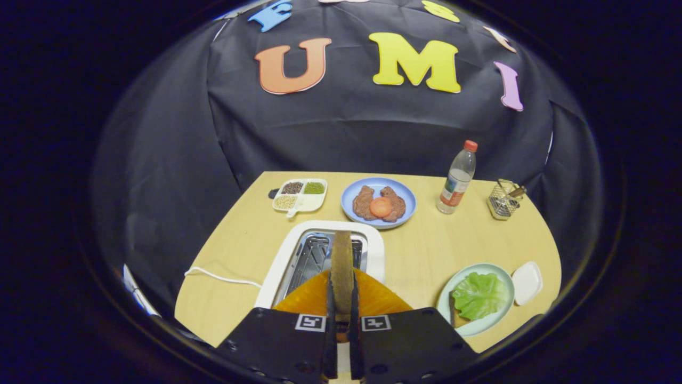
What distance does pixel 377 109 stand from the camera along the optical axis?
56.8 cm

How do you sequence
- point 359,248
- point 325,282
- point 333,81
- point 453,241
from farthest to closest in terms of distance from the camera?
1. point 333,81
2. point 453,241
3. point 359,248
4. point 325,282

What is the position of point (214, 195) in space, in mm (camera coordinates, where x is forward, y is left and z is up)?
(657, 646, -1)

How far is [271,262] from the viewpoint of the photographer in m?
0.338

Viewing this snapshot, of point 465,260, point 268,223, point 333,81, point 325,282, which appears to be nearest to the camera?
point 325,282

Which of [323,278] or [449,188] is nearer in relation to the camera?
[323,278]

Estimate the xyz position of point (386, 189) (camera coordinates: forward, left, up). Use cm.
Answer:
(50.8, -12.2, 2.0)

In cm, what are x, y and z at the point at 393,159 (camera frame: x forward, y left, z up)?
(69.3, -20.0, 17.5)

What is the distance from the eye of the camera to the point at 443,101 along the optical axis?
0.494 meters

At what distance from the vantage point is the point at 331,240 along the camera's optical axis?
0.661ft

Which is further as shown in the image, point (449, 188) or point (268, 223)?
point (268, 223)

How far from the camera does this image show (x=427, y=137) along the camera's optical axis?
1.994ft

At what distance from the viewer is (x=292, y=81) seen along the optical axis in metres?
0.501

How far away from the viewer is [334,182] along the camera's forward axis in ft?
1.919

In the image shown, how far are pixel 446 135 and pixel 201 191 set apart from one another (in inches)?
44.27

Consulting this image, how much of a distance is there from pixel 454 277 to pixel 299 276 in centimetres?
28.8

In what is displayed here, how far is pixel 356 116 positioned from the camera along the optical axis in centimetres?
59.5

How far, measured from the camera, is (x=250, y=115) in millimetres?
580

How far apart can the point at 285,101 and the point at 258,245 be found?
605 mm

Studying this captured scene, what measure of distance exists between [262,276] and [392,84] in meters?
0.795

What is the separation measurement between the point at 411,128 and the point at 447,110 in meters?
0.192

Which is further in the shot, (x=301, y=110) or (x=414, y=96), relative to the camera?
(x=301, y=110)

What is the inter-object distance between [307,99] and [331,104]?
101mm
